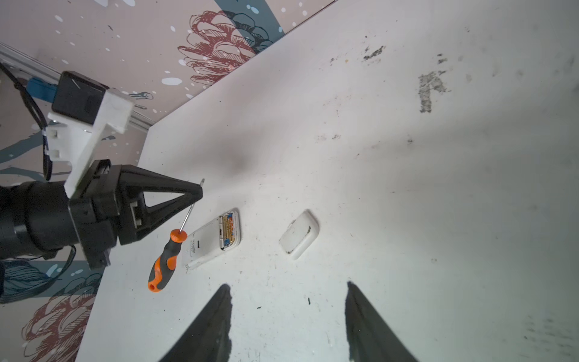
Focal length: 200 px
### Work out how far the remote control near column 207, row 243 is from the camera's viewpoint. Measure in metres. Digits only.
0.33

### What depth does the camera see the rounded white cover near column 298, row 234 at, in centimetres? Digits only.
24

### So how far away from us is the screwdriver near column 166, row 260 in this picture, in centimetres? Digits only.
25

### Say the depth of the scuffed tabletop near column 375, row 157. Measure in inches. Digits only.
9

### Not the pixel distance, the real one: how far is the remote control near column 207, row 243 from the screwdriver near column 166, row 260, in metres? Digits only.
0.08

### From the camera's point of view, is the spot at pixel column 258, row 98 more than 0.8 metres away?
No.

